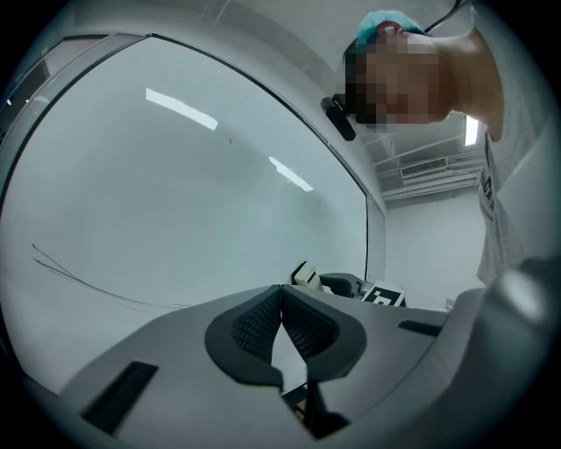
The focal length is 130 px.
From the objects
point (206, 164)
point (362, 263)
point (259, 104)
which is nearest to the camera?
point (206, 164)

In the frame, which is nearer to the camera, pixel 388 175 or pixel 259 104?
pixel 259 104

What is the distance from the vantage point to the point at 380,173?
7.757 feet

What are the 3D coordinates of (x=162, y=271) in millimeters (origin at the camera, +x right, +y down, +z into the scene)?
(-160, 65, 139)

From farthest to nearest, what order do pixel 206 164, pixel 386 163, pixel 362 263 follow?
pixel 386 163 > pixel 362 263 > pixel 206 164

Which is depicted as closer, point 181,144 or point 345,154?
point 181,144

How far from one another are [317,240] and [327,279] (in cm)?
10.6

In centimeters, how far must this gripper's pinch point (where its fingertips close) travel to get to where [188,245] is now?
15.1

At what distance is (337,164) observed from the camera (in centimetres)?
49.3

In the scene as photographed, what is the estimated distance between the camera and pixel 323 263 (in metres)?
0.363

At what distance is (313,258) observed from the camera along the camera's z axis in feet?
1.104

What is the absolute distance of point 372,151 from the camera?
78.32 inches

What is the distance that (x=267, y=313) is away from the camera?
8.5cm

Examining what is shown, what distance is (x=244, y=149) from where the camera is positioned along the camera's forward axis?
23.5 centimetres

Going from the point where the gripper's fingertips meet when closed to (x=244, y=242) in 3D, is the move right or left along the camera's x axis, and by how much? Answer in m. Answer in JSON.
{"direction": "left", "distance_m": 0.070}

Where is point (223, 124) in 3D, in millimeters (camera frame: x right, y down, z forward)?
(-109, -192, 209)

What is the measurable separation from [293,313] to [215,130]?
293mm

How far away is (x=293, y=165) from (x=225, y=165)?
17.4cm

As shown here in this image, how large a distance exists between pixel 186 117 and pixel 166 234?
20.0 centimetres

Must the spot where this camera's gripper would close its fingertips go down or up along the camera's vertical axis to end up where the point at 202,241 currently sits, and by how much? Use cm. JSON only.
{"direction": "up", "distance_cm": 2.7}

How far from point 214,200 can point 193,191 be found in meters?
0.035

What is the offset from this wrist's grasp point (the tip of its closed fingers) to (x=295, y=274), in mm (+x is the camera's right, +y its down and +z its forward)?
(25, 59, 168)

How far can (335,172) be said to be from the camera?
467mm

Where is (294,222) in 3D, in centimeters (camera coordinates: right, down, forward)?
(3.3, -0.3, 30.4)

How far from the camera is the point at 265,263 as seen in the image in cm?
24.4

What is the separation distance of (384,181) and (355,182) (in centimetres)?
273.3
